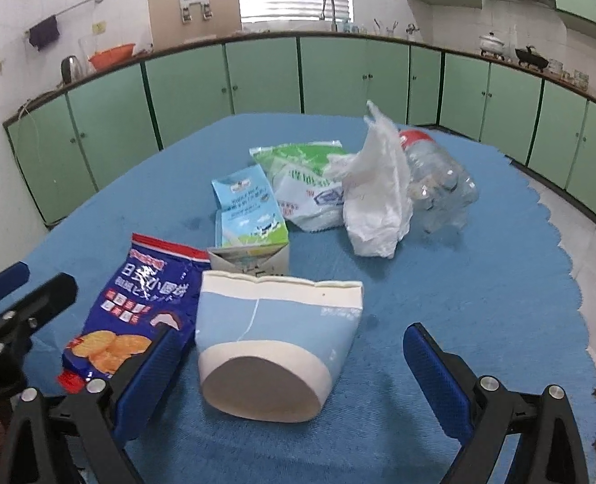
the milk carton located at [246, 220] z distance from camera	20.8 centimetres
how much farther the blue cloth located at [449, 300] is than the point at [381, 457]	6.4 centimetres
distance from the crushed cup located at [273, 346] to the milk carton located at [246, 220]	12.9 centimetres
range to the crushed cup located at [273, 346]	9.5 centimetres
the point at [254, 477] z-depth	8.8 centimetres
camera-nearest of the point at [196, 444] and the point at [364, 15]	the point at [196, 444]
